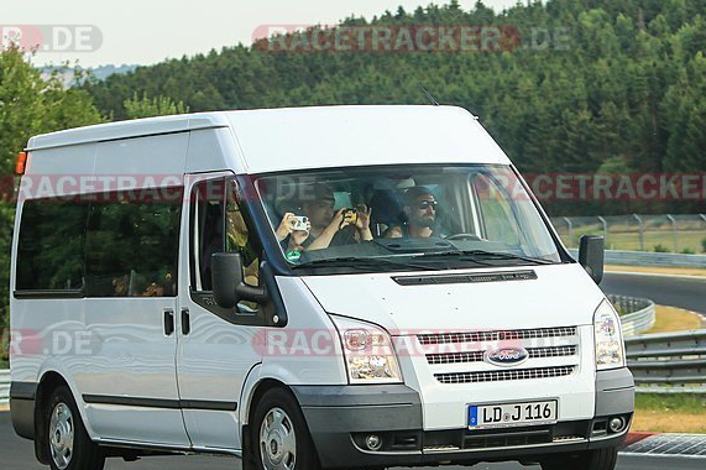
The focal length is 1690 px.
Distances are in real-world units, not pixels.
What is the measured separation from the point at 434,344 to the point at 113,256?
363 cm

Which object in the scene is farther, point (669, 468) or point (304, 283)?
point (669, 468)

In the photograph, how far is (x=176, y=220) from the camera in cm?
1152

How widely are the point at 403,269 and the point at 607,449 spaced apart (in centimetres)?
173

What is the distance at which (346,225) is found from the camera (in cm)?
1051

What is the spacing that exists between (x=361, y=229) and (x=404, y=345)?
110cm

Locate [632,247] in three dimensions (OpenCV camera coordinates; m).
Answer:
(13.21, 0.62, 79.36)

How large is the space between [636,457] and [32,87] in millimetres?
53281

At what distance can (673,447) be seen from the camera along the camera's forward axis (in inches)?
592

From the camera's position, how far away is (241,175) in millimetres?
10823

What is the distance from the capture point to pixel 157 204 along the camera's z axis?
11832 millimetres

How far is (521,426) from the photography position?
9.85 metres

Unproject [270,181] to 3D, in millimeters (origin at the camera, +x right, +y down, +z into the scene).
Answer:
(-528, -343, 10786)

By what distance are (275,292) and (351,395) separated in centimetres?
87

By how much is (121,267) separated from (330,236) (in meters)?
2.47

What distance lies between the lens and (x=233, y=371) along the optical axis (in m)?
10.6

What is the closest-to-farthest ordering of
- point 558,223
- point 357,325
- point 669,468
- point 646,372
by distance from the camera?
point 357,325 → point 669,468 → point 646,372 → point 558,223

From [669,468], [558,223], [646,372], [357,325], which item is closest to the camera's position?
[357,325]

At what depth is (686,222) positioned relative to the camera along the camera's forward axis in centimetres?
6616

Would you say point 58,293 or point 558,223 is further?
point 558,223

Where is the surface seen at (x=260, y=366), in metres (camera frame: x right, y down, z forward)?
(-0.56, 0.80, 10.28)

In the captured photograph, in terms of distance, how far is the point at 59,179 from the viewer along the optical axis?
44.9ft

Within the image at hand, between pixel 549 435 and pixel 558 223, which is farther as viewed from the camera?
pixel 558 223
